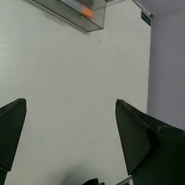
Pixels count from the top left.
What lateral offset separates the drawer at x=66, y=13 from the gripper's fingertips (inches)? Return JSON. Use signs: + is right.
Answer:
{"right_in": -0.8}
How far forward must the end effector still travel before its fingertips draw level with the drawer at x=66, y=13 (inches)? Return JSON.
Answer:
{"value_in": 12.5}
